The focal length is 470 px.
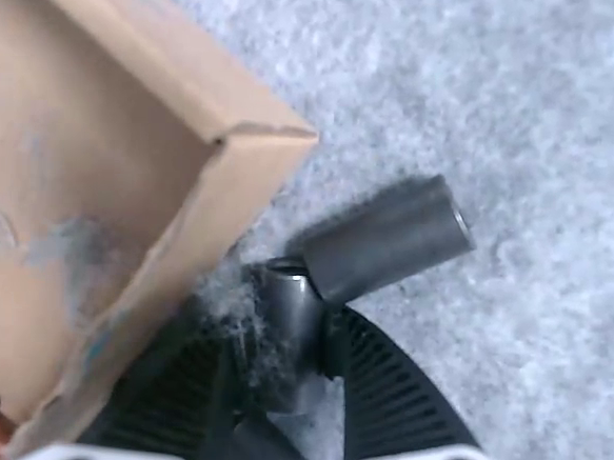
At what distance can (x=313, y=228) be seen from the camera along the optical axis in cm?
11.8

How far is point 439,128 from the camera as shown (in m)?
0.106

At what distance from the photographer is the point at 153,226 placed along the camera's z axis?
0.416ft

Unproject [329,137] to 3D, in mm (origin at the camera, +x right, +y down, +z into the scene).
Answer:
(5, -22, 113)

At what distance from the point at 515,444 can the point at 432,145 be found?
0.242 feet

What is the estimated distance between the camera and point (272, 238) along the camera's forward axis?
12.1 cm

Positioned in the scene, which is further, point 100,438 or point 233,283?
point 233,283

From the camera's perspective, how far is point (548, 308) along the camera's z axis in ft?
0.350

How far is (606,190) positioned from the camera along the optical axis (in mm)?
100

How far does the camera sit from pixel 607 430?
4.24 inches

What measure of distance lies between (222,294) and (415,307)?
5.0 centimetres

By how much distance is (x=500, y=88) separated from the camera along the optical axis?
3.99 inches

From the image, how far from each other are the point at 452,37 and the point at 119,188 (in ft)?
0.298

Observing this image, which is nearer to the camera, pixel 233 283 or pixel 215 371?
pixel 215 371

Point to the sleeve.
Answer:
(292,306)

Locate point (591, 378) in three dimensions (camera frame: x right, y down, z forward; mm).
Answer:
(64, 33, 107)

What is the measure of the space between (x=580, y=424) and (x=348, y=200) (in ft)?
0.244
